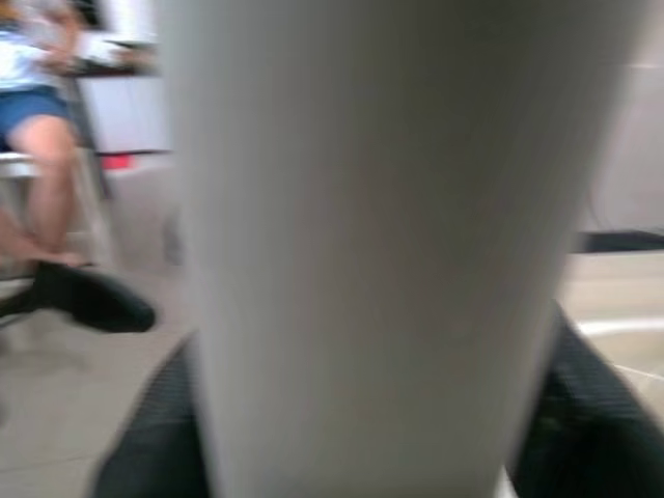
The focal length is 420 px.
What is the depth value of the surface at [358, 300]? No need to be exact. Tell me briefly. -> The distance between the lens and the surface at [358, 300] is 2 inches.
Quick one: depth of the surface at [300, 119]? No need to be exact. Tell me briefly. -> The camera is separated from the surface at [300, 119] by 2 inches.
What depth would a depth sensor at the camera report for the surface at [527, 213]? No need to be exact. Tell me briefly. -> Measured from the camera, the surface at [527, 213] is 2 inches away.
